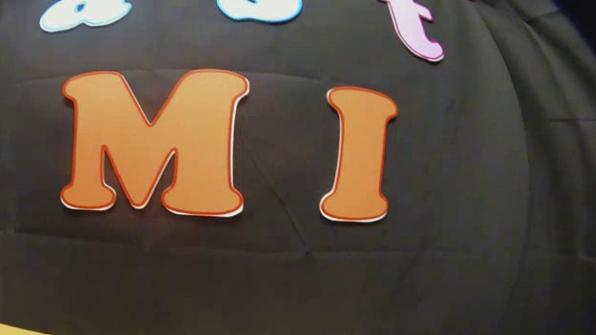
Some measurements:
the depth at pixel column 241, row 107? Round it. Roughly 58 cm from the viewpoint.
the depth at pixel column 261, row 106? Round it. Roughly 59 cm from the viewpoint.
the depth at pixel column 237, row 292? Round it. Roughly 58 cm from the viewpoint.
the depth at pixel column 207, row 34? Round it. Roughly 56 cm from the viewpoint.
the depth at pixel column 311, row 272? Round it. Roughly 63 cm from the viewpoint.
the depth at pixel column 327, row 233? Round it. Roughly 64 cm from the viewpoint.
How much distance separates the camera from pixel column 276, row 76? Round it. Looks like 60 cm.
